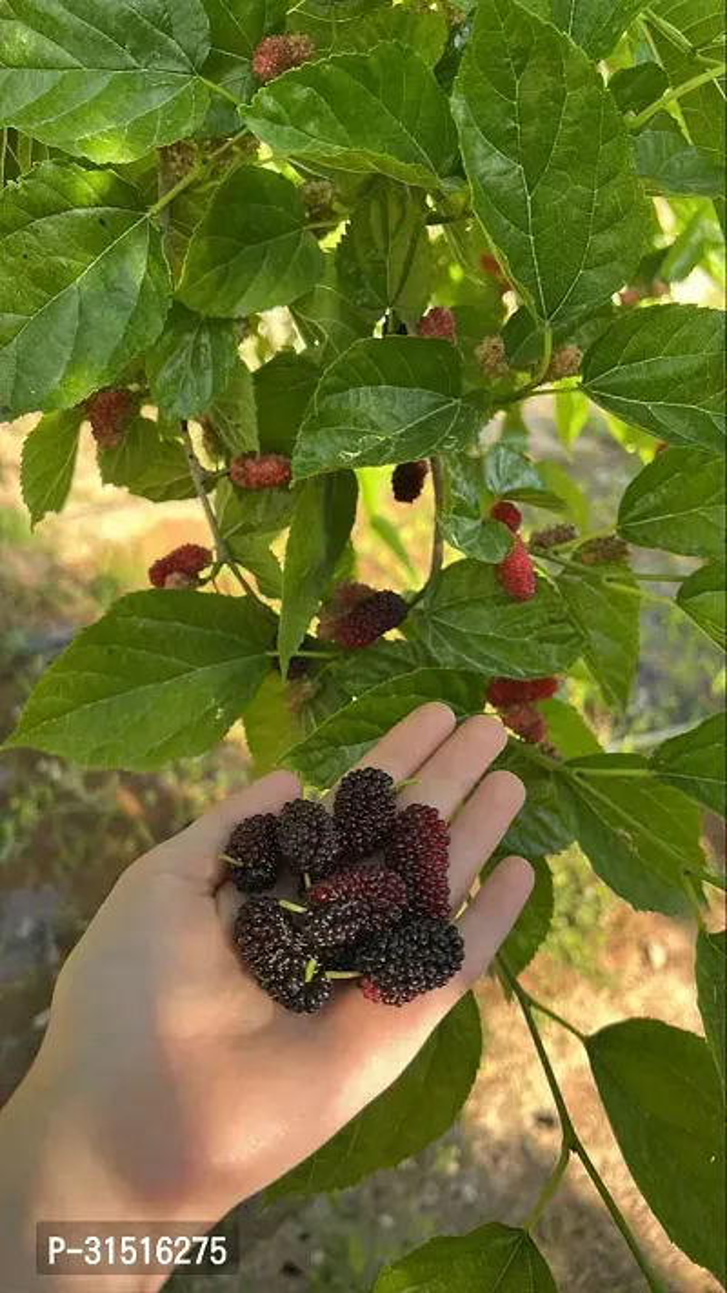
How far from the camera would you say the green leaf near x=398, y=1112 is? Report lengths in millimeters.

448 mm.

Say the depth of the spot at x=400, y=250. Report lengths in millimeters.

405 mm.

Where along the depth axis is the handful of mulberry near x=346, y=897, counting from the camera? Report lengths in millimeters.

426 mm.

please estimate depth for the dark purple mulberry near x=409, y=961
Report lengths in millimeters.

417 mm.

